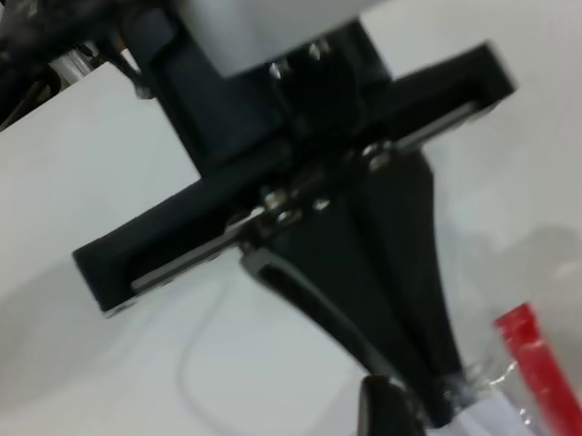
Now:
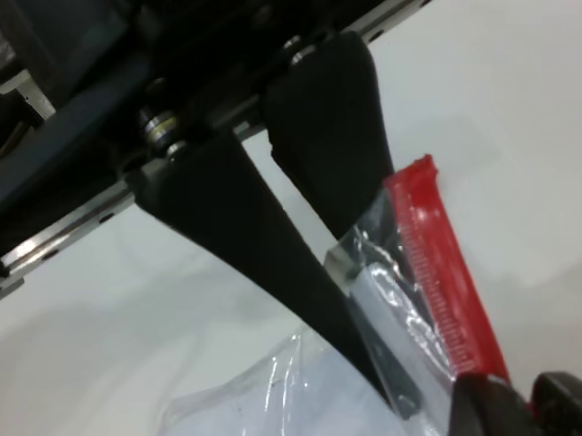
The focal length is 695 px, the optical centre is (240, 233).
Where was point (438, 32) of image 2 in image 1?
[461, 1]
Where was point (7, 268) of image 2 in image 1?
moved
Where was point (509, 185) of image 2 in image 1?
[522, 150]
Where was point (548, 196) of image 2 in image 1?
[558, 161]
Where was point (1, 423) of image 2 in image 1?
[31, 360]
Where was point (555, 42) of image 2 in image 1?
[573, 15]
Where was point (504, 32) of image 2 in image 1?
[525, 3]
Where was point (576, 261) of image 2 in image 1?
[581, 222]
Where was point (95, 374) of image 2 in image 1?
[121, 317]
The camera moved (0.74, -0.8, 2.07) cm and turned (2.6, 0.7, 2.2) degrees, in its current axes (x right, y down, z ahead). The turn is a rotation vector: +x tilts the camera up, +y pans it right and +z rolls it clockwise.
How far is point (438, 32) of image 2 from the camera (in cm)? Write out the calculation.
Same point in image 1: (461, 1)
Lens distortion: small
Without the rotation = (461, 1) rotated by (-2.6, -0.7, -2.2) degrees = (440, 28)
Parallax in y = 28 - 32 = -4 px, too small to triangulate
Estimated depth ≈ 43.9 cm
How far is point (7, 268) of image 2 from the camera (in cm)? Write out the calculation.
Same point in image 1: it moved, so can't triangulate
Estimated depth ≈ 15.3 cm
